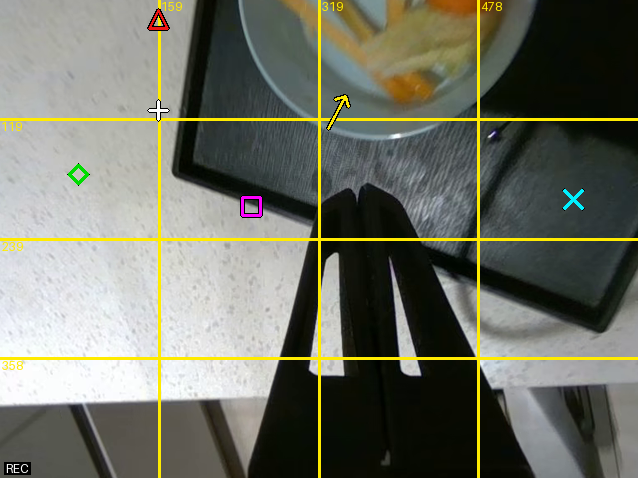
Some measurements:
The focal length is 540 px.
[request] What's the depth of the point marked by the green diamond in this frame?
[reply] 347 mm
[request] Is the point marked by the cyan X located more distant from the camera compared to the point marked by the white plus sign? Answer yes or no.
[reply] No
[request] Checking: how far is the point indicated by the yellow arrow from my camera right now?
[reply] 251 mm
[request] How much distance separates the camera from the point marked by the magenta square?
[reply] 307 mm
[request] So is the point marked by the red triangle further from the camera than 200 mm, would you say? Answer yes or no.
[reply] Yes
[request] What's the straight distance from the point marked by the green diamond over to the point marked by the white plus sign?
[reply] 78 mm
